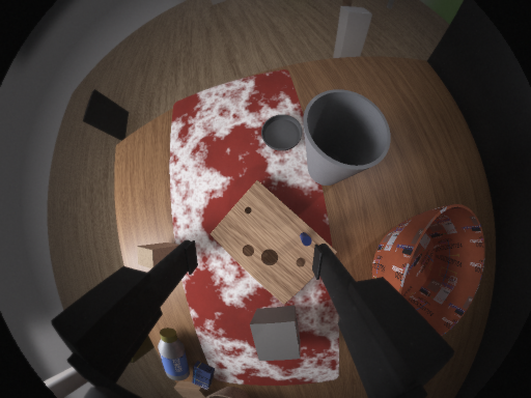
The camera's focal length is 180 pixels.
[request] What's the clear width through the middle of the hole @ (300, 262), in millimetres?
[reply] 12
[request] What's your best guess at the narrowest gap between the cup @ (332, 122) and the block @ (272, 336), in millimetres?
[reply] 162
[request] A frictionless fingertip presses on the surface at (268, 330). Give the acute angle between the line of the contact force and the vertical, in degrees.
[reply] 0
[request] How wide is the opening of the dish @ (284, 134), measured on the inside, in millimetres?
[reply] 53
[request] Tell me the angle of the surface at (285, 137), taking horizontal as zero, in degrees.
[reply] 0
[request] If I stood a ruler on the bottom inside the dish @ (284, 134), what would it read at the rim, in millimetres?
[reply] 9
